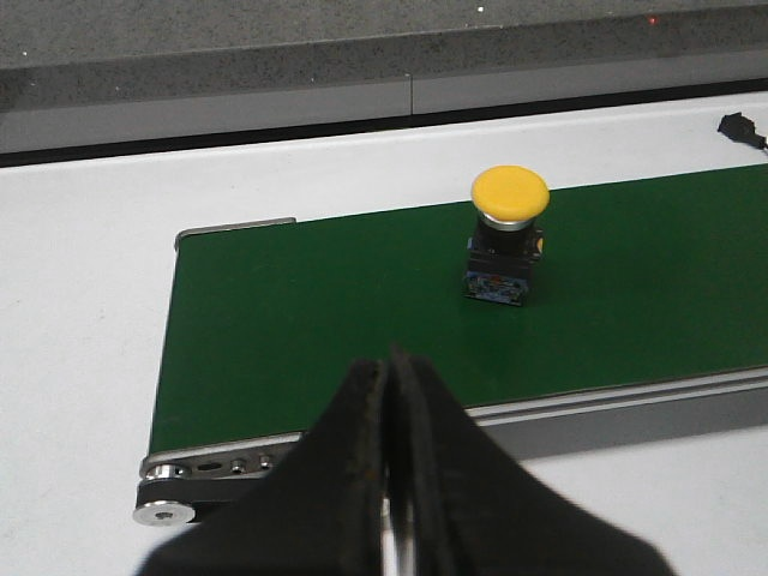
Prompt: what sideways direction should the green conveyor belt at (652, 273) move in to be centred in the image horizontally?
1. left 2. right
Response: 1.

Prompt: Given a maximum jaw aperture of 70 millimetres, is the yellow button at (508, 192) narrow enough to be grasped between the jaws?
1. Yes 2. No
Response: 1.

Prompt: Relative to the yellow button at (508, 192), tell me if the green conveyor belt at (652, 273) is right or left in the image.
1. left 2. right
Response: 2.

